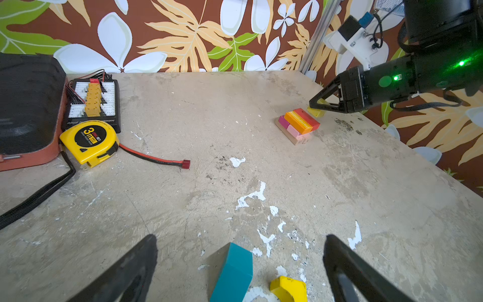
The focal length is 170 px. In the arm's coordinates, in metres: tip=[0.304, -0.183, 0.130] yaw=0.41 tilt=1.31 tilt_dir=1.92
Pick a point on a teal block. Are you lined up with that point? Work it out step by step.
Teal block: pixel (233, 272)
Where the gripper would land if lowered vertically: (213, 293)
Gap right in the picture ≈ 0.016 m
Gap up in the picture ≈ 0.014 m
Picture right, in the arm's axes = (cos(yaw), sin(yaw)) = (cos(0.41), sin(0.41)) = (0.917, 0.399)
Picture up, in the arm's axes = (-sin(yaw), cos(yaw)) = (-0.399, 0.917)
Move = gap right × picture right + gap up × picture up = 0.016 × (0.917, 0.399) + 0.014 × (-0.399, 0.917) = (0.009, 0.019) m
Goal = tip + move = (0.304, -0.183) + (0.009, 0.019) = (0.313, -0.164) m
Length of the move = √(0.009² + 0.019²) = 0.021 m
Lined up (within 0.02 m)? 0.021 ≥ 0.02, so no
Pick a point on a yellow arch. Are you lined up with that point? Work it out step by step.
Yellow arch: pixel (288, 289)
Where the gripper would land if lowered vertically: (213, 293)
Gap right in the picture ≈ 0.072 m
Gap up in the picture ≈ 0.003 m
Picture right, in the arm's axes = (cos(yaw), sin(yaw)) = (cos(0.41), sin(0.41)) = (0.917, 0.399)
Picture up, in the arm's axes = (-sin(yaw), cos(yaw)) = (-0.399, 0.917)
Move = gap right × picture right + gap up × picture up = 0.072 × (0.917, 0.399) + 0.003 × (-0.399, 0.917) = (0.065, 0.031) m
Goal = tip + move = (0.304, -0.183) + (0.065, 0.031) = (0.369, -0.152) m
Length of the move = √(0.065² + 0.031²) = 0.072 m
Lined up (within 0.02 m)? 0.072 ≥ 0.02, so no
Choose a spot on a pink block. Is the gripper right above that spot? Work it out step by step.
Pink block: pixel (292, 131)
Where the gripper would land if lowered vertically: (213, 293)
Gap right in the picture ≈ 0.143 m
Gap up in the picture ≈ 0.263 m
Picture right, in the arm's axes = (cos(yaw), sin(yaw)) = (cos(0.41), sin(0.41)) = (0.917, 0.399)
Picture up, in the arm's axes = (-sin(yaw), cos(yaw)) = (-0.399, 0.917)
Move = gap right × picture right + gap up × picture up = 0.143 × (0.917, 0.399) + 0.263 × (-0.399, 0.917) = (0.026, 0.298) m
Goal = tip + move = (0.304, -0.183) + (0.026, 0.298) = (0.330, 0.115) m
Length of the move = √(0.026² + 0.298²) = 0.299 m
Lined up (within 0.02 m)? 0.299 ≥ 0.02, so no
